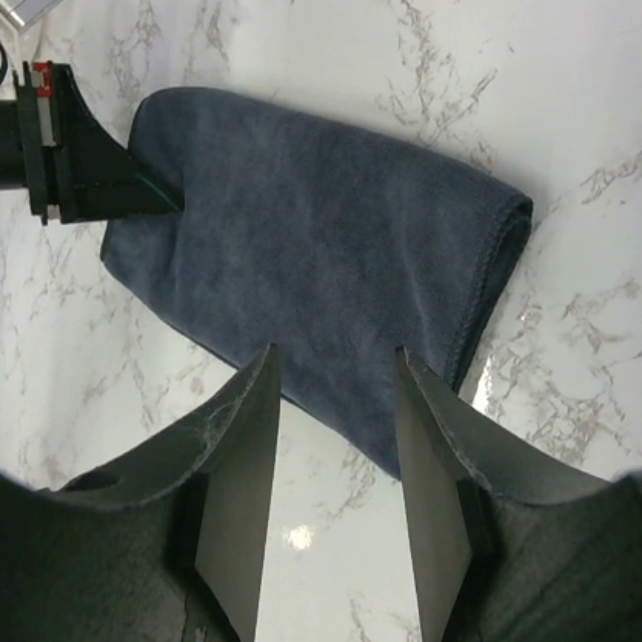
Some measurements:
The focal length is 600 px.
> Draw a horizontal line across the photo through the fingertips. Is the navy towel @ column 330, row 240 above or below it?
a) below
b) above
b) above
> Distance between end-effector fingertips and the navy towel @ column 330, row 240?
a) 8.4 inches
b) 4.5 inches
a) 8.4 inches
